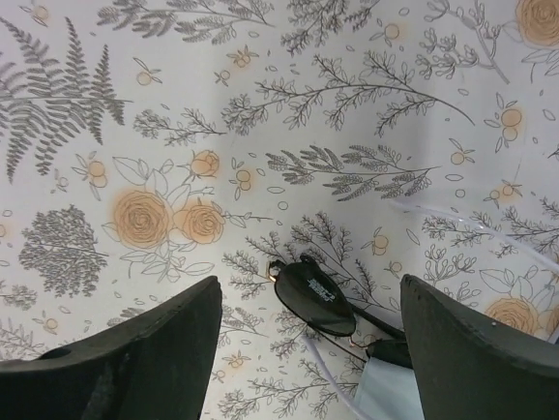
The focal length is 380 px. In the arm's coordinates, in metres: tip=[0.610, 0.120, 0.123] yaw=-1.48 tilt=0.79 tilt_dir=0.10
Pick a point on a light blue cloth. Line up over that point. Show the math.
Light blue cloth: at (388, 391)
Spot straight below the gripper: (312, 252)
Offset right in the picture ≈ 0.050 m
Offset up in the picture ≈ -0.094 m
Picture right, in the arm's axes = (cos(yaw), sin(yaw)) = (cos(-1.48), sin(-1.48)) = (0.091, -0.996)
Picture up, in the arm's axes = (-sin(yaw), cos(yaw)) = (0.996, 0.091)
Move = offset right * picture right + offset up * picture up = 0.050 * (0.091, -0.996) + (-0.094) * (0.996, 0.091) = (-0.089, -0.058) m
Goal = tip + move = (0.610, 0.120) + (-0.089, -0.058) = (0.521, 0.062) m
Distance to move = sqrt((-0.089)^2 + (-0.058)^2) = 0.106 m
Lined up to begin with (within 0.02 m)? 0.106 >= 0.02, so no
